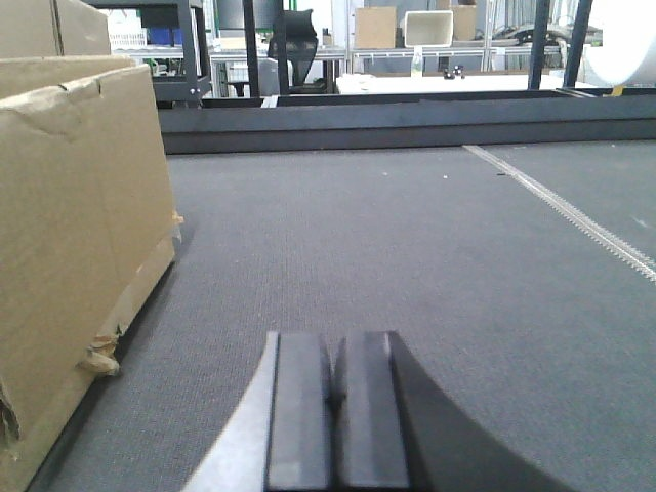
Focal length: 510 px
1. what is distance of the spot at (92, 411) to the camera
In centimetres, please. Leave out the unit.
33.4
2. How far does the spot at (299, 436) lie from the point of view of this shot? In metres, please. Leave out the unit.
0.077
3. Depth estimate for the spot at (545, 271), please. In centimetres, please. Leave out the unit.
50.2
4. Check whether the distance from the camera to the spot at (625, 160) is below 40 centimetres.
nope
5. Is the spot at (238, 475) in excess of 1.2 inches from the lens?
yep
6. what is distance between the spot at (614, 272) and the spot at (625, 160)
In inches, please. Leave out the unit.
17.3
